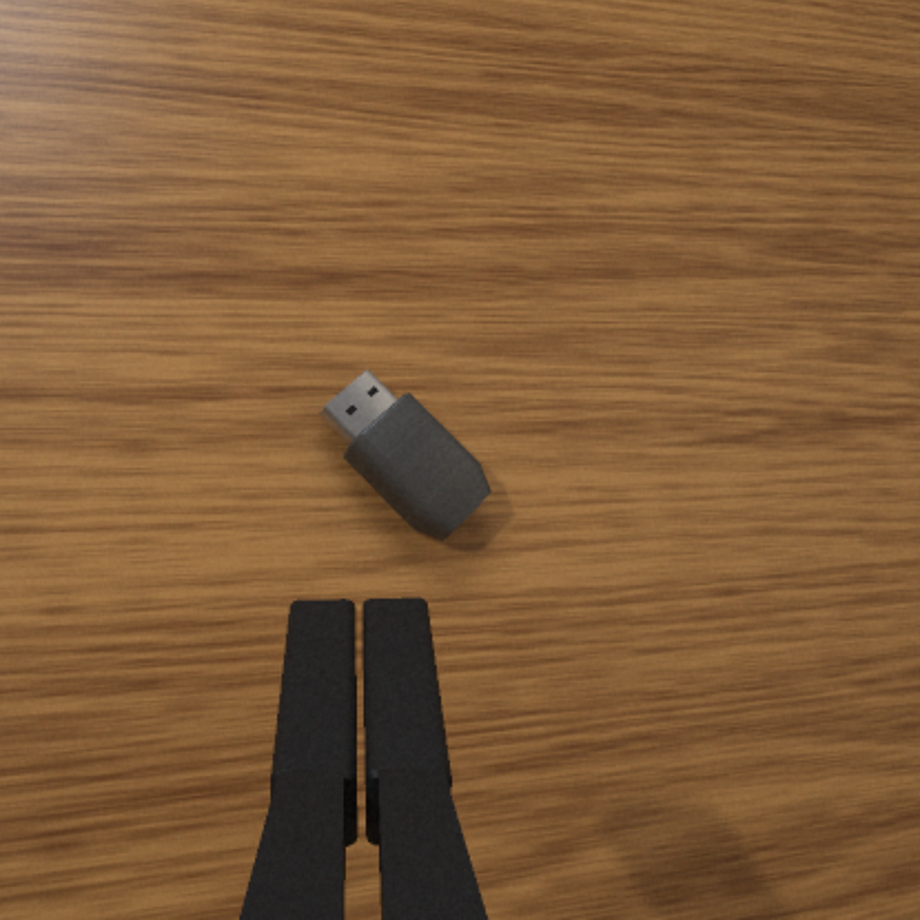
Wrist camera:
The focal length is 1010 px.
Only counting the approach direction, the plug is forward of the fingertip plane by 0.088 meters.
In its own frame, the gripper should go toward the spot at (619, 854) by 0.050 meters to the right and 0.083 meters down.
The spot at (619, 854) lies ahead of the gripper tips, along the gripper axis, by 0.052 meters.
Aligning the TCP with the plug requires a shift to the right.
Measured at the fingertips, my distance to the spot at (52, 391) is 0.109 meters.
